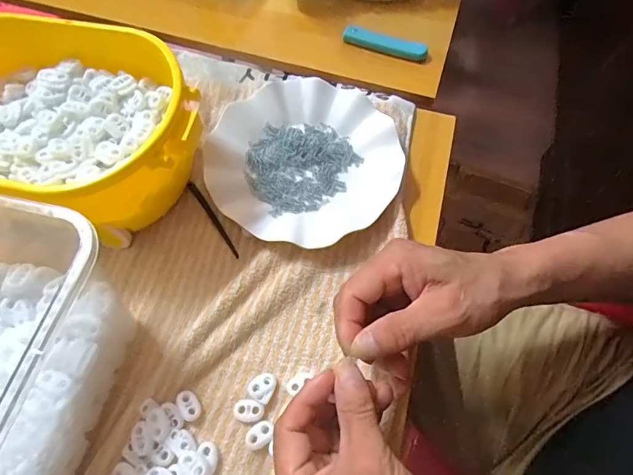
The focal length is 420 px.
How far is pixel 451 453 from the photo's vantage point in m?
0.43

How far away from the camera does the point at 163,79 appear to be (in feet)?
1.22

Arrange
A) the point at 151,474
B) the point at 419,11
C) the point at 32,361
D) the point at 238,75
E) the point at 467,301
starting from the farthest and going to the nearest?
the point at 419,11
the point at 238,75
the point at 151,474
the point at 467,301
the point at 32,361

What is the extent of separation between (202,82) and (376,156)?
208 mm

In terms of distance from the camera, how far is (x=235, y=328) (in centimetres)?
34.1

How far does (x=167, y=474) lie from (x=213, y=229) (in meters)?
0.19

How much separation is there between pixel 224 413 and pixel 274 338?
6.6 cm

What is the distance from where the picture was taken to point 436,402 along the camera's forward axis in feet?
1.39

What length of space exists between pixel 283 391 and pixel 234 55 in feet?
1.26

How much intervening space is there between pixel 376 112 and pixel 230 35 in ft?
0.77

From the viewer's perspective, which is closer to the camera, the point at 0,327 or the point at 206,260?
the point at 0,327

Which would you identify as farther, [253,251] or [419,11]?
[419,11]

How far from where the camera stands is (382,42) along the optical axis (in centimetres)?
49.3

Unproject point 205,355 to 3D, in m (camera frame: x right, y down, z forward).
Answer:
(-0.086, 0.092, 0.329)

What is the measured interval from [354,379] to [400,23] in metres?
0.46

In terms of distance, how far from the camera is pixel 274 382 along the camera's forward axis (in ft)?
1.06

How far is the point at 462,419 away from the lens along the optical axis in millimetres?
414

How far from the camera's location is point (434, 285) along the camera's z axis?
263 mm

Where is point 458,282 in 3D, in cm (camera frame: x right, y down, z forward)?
(8.8, 2.8, 26.2)

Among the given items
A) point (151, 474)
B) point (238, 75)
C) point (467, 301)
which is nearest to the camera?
point (467, 301)

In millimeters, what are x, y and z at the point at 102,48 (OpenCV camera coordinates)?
(-186, -165, 368)

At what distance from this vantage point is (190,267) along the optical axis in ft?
1.22

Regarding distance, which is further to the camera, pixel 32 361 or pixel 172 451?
pixel 172 451
